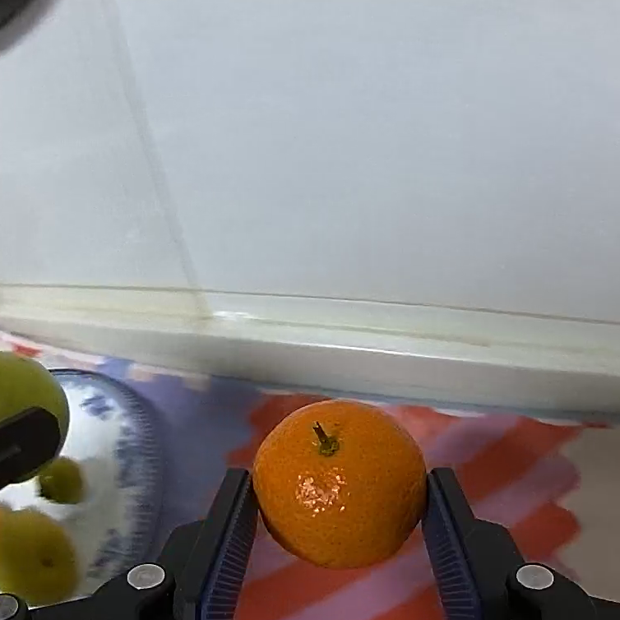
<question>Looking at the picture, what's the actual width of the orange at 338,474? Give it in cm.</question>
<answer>3.8 cm</answer>
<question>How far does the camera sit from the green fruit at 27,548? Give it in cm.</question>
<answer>18.1 cm</answer>
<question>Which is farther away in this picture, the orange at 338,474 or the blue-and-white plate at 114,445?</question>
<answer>the blue-and-white plate</answer>
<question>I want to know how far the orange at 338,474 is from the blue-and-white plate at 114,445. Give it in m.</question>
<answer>0.210 m</answer>
